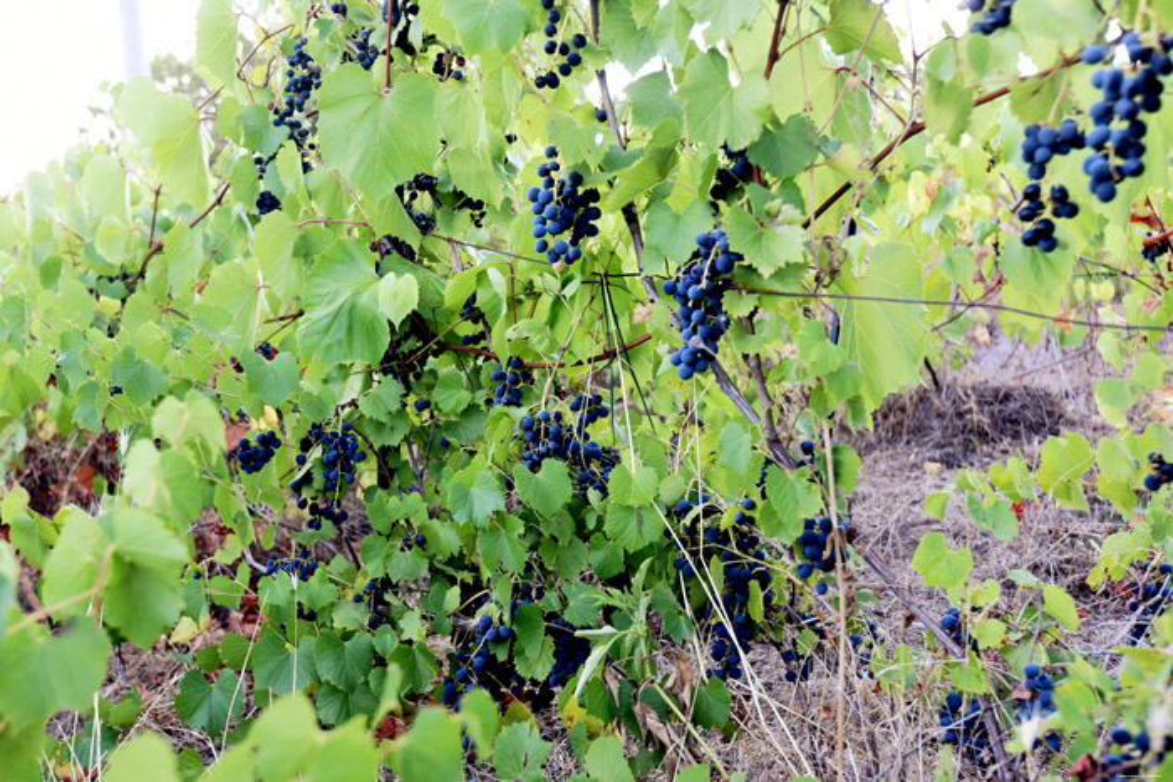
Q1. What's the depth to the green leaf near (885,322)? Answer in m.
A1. 0.860

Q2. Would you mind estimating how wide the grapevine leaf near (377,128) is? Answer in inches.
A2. 4.4

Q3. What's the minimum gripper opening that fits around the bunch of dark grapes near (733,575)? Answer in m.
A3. 0.078

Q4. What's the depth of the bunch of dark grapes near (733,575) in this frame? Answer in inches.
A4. 37.6

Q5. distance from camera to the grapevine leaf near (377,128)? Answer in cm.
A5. 91.0

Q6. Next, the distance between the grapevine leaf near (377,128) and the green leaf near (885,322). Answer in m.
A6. 0.473

